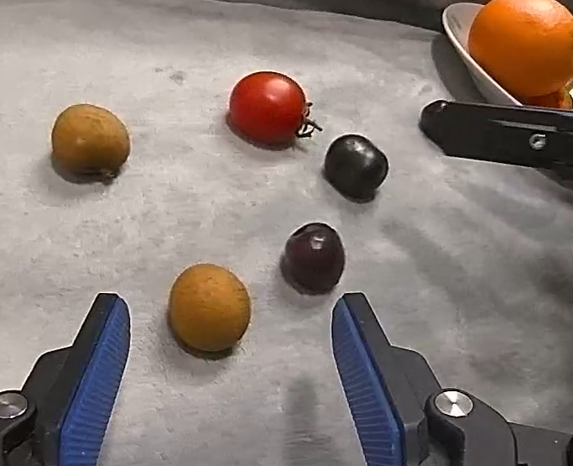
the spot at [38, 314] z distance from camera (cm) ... 14
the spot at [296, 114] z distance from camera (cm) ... 22
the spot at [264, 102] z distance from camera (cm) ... 21
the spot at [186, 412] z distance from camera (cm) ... 14
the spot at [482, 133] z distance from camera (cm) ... 16
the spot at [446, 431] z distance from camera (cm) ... 7
